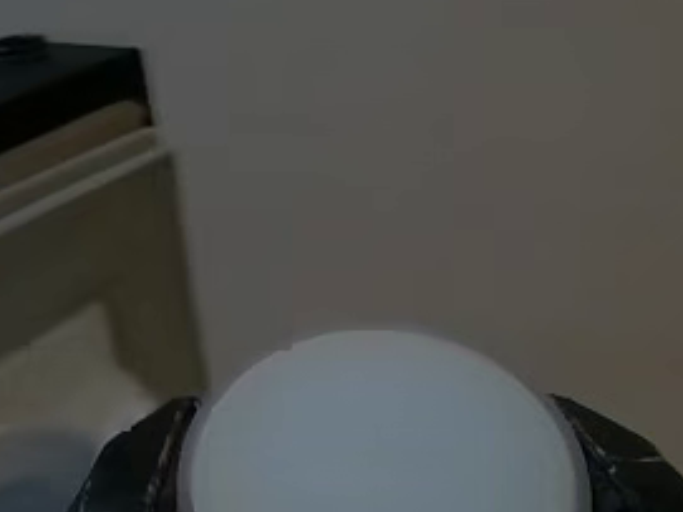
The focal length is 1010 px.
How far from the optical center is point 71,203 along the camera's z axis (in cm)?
22.5

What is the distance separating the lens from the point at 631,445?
90 millimetres

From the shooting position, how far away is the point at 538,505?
8.3cm

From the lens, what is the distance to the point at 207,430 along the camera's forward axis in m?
0.089

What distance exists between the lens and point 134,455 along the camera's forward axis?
8.7cm

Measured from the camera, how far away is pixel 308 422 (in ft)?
0.295

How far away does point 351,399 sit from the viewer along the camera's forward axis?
92 millimetres

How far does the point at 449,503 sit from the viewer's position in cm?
8.3
